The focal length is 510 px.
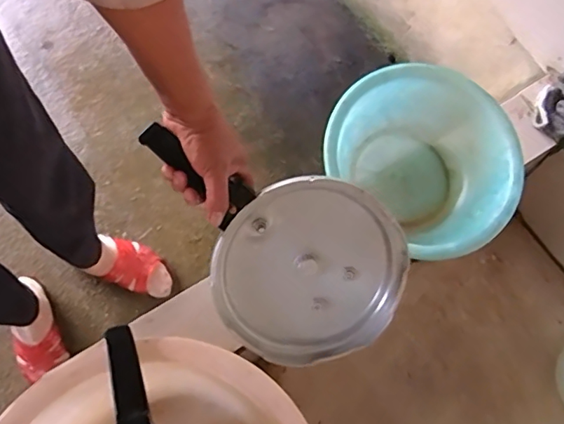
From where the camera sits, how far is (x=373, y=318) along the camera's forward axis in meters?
0.613

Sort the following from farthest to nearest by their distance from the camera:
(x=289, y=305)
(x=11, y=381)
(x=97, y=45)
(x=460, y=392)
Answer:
(x=97, y=45) > (x=11, y=381) > (x=460, y=392) > (x=289, y=305)

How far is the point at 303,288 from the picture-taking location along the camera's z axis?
618 mm

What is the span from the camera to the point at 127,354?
53.9cm

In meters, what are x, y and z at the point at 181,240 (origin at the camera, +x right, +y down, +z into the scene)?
(-0.213, 0.060, 1.092)

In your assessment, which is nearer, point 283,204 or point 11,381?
point 283,204

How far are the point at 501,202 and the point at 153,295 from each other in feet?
2.264

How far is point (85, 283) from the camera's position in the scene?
1.054 meters

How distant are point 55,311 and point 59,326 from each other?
3.2cm

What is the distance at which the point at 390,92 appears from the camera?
74.2 centimetres

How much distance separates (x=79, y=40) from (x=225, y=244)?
90.6 centimetres

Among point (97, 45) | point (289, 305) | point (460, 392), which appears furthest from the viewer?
point (97, 45)

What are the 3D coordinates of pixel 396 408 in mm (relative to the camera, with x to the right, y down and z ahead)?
(197, 338, 884)

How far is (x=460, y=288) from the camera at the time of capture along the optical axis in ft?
3.074

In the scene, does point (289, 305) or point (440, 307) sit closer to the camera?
point (289, 305)

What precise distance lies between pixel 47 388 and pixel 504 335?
75.5cm

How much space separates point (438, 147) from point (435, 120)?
41 mm

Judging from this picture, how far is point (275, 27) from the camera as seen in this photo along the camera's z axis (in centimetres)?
128.5

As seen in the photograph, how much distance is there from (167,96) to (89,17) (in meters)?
0.906

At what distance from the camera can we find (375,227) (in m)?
0.593

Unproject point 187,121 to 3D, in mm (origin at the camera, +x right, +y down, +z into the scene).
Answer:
(-91, -87, 498)

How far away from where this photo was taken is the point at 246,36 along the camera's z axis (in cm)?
128.9

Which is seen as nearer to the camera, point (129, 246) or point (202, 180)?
point (202, 180)
